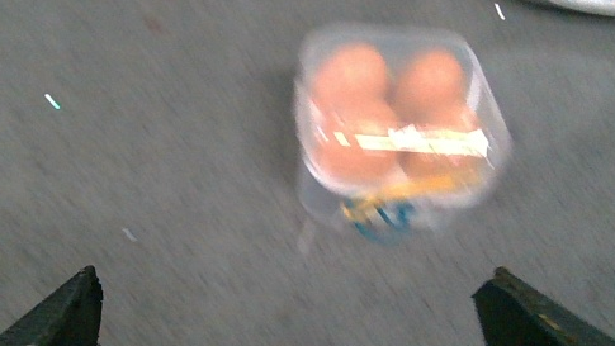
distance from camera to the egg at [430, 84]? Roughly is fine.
27cm.

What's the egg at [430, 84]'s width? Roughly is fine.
4cm.

